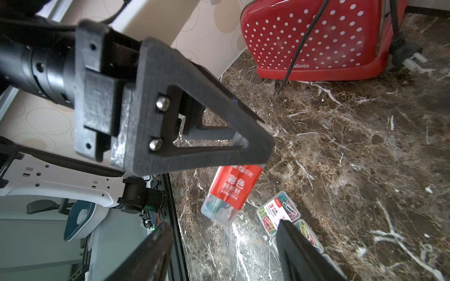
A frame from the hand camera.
(1) For the fingers to point straight at the red toaster seen at (x=316, y=36), how much horizontal and vertical travel is needed? No need to be exact. Spell it out.
Solution: right: one hundred sixty-one millimetres and up: one hundred sixteen millimetres
(2) Forward gap along the tool axis between gripper tips and the red toaster seen at (x=316, y=36)? No need to be exact. Spell it out.
Solution: two hundred sixty-two millimetres
